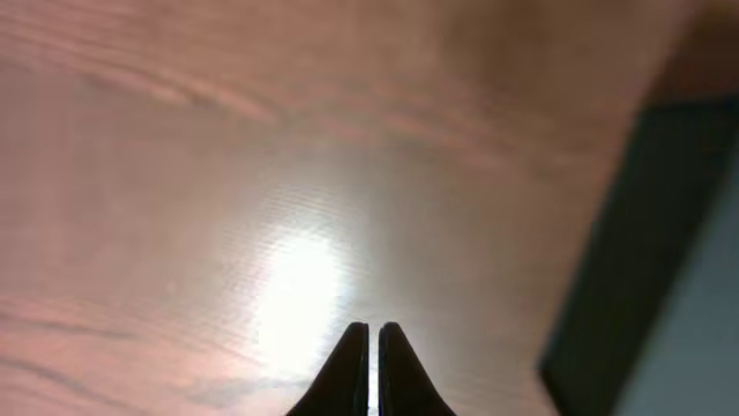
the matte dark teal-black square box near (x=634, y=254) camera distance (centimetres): 18.3
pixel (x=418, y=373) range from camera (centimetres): 6.6
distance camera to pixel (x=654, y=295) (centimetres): 16.0
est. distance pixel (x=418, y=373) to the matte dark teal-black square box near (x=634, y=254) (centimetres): 16.8
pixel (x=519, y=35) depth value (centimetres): 21.3
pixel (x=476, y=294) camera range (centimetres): 24.7
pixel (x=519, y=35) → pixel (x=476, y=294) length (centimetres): 16.0
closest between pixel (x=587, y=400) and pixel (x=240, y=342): pixel (x=587, y=400)
